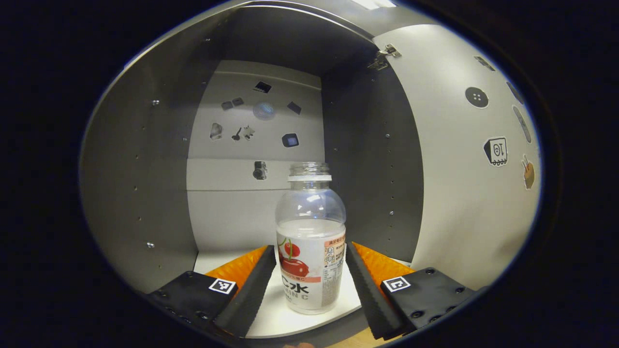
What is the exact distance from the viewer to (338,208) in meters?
0.127

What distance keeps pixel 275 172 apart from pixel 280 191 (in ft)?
0.171

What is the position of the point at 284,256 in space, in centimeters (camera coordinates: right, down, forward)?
(-2.0, 7.8, 11.5)

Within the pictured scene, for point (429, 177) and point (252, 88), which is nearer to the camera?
point (429, 177)

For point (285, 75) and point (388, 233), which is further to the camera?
point (285, 75)

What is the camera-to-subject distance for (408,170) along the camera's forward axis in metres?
0.219

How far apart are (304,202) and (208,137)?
0.303 m

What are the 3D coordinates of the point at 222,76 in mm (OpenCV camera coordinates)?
(-243, -323, 297)

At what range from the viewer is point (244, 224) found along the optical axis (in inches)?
12.42

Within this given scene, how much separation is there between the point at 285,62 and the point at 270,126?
276mm

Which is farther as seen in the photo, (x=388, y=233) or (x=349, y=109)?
(x=349, y=109)

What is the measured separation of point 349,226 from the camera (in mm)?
345

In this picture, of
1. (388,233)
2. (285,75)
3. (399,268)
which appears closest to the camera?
(399,268)

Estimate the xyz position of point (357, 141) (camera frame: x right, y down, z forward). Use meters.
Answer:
(0.111, -0.090, 0.329)

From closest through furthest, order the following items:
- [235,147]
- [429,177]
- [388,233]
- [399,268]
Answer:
[399,268]
[429,177]
[388,233]
[235,147]

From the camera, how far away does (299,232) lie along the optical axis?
0.112 m

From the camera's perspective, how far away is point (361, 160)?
1.046 feet

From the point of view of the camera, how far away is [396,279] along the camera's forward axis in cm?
6.3

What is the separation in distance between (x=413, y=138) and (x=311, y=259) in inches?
9.71

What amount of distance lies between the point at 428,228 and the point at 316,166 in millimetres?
206

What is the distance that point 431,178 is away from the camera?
176 mm

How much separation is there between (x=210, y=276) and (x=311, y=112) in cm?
47.5

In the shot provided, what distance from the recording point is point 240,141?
325 millimetres
